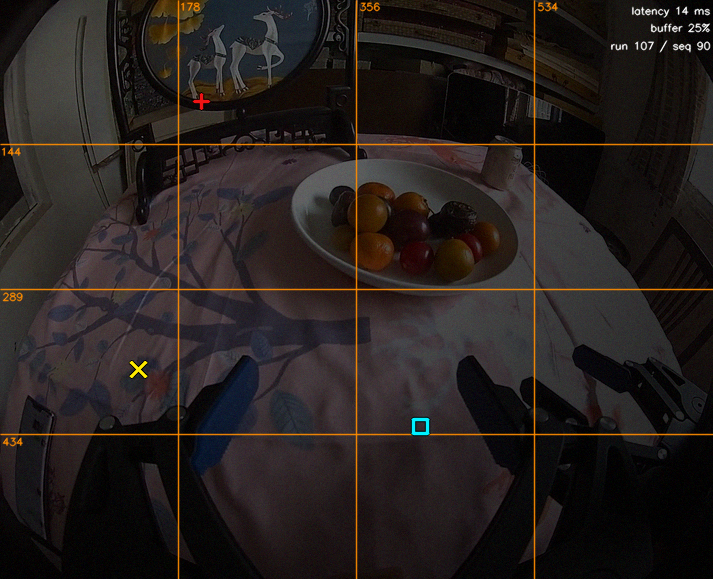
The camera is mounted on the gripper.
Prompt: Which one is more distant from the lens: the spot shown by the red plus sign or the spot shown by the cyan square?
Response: spot shown by the red plus sign

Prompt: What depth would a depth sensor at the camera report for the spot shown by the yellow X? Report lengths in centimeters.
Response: 16.6

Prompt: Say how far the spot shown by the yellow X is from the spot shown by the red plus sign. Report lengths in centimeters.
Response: 37.6

